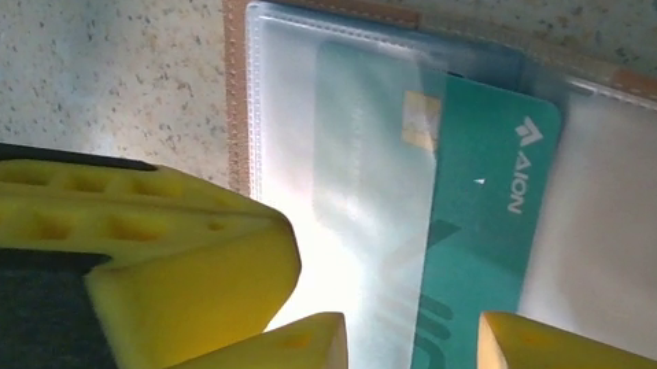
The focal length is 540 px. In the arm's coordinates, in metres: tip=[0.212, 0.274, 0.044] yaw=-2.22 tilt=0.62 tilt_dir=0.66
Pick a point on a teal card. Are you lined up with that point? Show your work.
Teal card: at (498, 135)
Where the gripper would land if lowered straight down: (470, 282)
Offset right in the image ≈ 0.004 m
Offset up in the image ≈ 0.032 m
Image right, in the arm's axes = (cos(yaw), sin(yaw)) = (cos(-2.22), sin(-2.22)) = (-0.605, -0.797)
Image up, in the arm's axes = (-sin(yaw), cos(yaw)) = (0.797, -0.605)
Move = offset right × image right + offset up × image up = 0.004 × (-0.605, -0.797) + 0.032 × (0.797, -0.605) = (0.023, -0.023) m
Goal = tip + move = (0.212, 0.274) + (0.023, -0.023) = (0.235, 0.251) m
Distance to move = √(0.023² + (-0.023)²) = 0.033 m
Lined up (within 0.02 m)? 0.033 ≥ 0.02, so no
